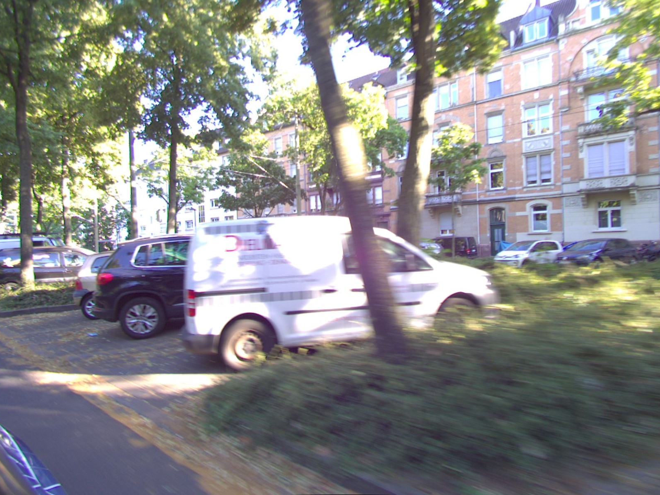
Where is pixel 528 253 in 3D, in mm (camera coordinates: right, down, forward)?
(4428, 133, 9026)

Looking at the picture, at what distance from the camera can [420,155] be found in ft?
28.6

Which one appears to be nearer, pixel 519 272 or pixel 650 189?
pixel 519 272

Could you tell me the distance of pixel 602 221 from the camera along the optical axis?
29418 mm

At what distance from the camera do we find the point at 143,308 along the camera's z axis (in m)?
7.03

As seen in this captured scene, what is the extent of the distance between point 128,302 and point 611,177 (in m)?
31.1

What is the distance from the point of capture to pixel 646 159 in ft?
88.9

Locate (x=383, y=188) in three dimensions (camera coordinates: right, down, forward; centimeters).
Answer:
(540, -578, 4106)

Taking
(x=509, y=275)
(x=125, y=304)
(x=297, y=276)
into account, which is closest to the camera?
(x=297, y=276)

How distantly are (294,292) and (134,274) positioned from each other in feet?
11.4

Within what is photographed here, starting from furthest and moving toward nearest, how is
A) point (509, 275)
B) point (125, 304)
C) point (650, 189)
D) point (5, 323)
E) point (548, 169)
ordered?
point (548, 169) → point (650, 189) → point (5, 323) → point (509, 275) → point (125, 304)

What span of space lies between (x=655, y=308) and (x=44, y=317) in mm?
11522

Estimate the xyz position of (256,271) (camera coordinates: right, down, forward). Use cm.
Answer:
(-86, 28, 482)

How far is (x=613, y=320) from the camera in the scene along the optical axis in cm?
411

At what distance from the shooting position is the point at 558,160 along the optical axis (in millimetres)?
30732

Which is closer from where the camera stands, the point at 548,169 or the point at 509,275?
the point at 509,275

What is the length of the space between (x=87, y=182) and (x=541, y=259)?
1484 inches

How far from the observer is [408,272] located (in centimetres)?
513

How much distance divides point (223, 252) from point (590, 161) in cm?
3143

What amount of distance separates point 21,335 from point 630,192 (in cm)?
3261

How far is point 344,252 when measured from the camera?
5004 millimetres

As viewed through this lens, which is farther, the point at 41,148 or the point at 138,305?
the point at 41,148

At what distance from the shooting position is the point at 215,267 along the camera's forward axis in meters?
4.76
